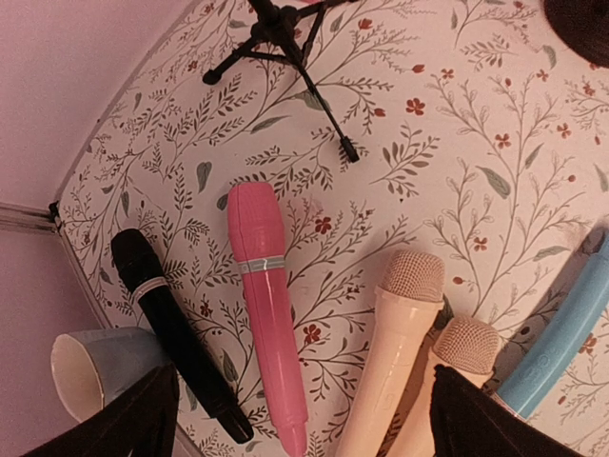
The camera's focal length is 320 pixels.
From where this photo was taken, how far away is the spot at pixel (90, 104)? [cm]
Roughly 38.5 cm

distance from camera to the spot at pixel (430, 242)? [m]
Roughly 0.237 m

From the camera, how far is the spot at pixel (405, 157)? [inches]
Roughly 9.8 in

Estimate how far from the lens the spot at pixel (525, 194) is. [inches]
Roughly 8.4 in

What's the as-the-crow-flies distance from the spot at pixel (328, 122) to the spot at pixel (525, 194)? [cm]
Roughly 17.8 cm

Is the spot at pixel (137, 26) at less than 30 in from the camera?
Yes

